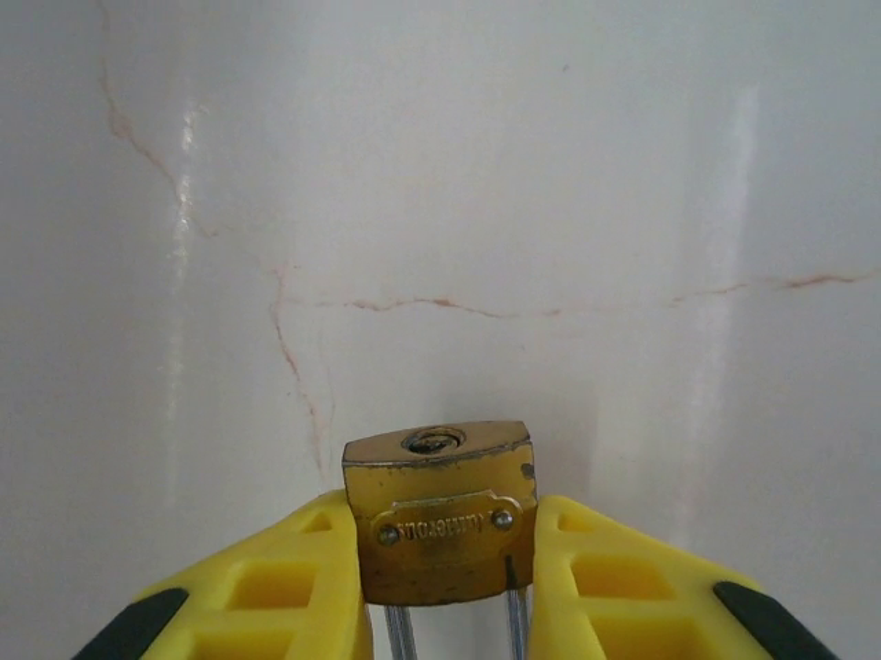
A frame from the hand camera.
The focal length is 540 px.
How wide is the brass padlock, for grasping purposes?
Answer:
2.8 cm
